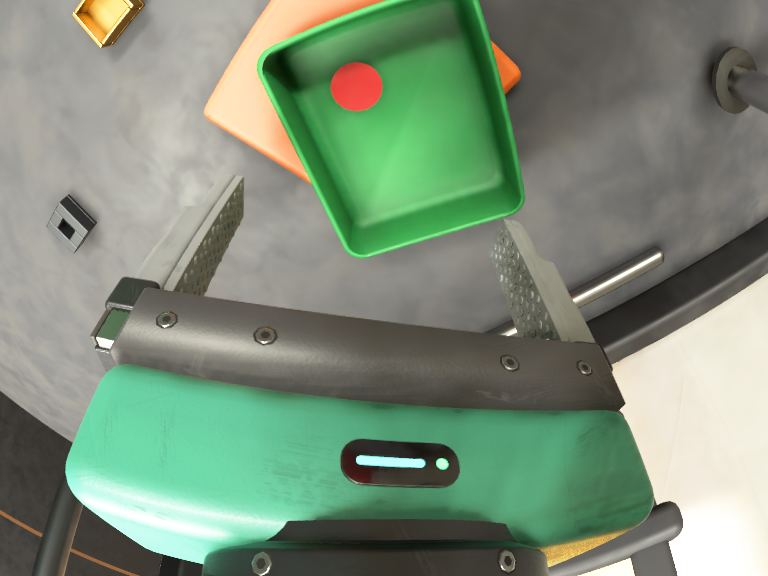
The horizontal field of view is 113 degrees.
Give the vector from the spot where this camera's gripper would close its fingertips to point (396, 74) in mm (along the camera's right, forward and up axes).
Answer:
(11, 14, 77)

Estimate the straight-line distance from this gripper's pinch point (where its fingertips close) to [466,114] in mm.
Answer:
83

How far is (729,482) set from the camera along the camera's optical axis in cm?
95.6

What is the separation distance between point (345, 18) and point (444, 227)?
0.116m

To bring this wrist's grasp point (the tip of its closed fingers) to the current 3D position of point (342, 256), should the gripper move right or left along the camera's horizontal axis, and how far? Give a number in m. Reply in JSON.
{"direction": "left", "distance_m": 0.024}

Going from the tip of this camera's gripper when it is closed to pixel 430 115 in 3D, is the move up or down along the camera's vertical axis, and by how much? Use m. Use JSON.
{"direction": "up", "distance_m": 0.060}

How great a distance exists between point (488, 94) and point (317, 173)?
9.5cm

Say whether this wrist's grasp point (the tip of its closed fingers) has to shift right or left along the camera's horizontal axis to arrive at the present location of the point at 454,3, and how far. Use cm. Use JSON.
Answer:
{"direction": "right", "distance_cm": 3.8}

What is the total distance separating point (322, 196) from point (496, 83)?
9.9cm

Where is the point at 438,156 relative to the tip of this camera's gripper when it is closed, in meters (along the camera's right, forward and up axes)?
(0.035, 0.043, 0.042)

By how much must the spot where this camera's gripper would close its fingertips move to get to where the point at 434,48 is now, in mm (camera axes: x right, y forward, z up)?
(30, 5, 88)

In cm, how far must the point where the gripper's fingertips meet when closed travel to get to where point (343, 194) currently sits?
6.4

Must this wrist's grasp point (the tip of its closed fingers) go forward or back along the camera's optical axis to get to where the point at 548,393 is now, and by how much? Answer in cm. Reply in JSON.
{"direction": "back", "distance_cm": 8.8}

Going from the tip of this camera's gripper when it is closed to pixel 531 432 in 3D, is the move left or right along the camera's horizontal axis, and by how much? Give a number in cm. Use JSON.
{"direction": "right", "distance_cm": 3.2}

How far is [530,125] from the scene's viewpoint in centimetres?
20.7

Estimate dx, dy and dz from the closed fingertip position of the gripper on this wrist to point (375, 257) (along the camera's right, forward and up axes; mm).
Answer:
(-1, 107, -10)

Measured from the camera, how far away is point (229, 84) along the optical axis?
0.581ft

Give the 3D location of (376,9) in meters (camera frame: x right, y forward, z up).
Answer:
(-0.003, 0.130, 0.114)

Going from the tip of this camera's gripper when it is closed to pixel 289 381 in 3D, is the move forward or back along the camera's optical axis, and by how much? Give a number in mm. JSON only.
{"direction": "back", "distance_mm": 97}

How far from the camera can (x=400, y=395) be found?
0.068m
